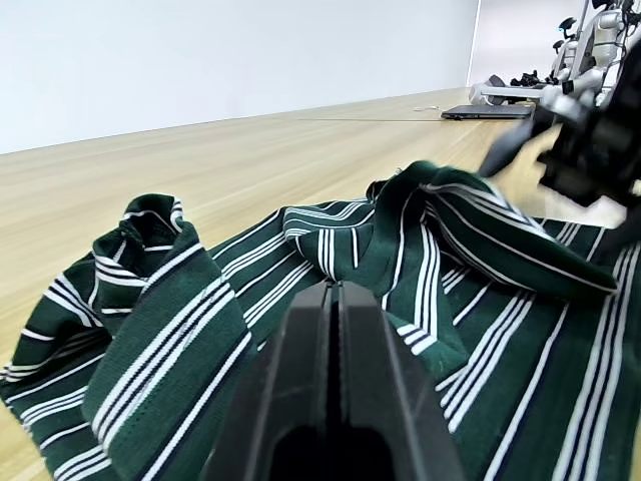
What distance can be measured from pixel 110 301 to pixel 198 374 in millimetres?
47

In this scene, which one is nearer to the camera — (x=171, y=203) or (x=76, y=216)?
(x=171, y=203)

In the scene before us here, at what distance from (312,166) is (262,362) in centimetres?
44.0

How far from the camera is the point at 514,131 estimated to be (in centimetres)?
21.8

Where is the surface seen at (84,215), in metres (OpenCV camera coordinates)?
(-0.252, -0.046, 0.318)

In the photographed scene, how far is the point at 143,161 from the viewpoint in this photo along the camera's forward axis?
49.7 cm

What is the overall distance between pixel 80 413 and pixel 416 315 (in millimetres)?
143

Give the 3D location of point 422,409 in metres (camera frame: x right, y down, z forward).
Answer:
(0.017, 0.027, 0.055)

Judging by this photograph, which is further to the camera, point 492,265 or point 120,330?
point 492,265

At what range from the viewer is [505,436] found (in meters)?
0.109

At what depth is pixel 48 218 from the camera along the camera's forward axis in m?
0.311

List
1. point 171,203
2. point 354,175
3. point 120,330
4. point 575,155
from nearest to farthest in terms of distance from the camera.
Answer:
point 120,330 → point 171,203 → point 575,155 → point 354,175

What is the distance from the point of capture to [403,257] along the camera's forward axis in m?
0.179

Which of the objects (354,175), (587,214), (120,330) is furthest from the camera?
(354,175)

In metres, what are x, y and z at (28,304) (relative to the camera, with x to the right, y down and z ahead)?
(-0.192, 0.029, 0.195)

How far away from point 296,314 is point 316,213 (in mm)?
190

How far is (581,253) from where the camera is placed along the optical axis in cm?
20.2

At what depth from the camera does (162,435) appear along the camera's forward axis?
83 mm

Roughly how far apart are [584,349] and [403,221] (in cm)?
11.3

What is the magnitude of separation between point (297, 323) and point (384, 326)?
20 mm

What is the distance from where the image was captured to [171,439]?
0.083 metres

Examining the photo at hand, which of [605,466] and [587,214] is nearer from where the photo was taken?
[605,466]

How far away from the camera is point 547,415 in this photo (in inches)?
4.49
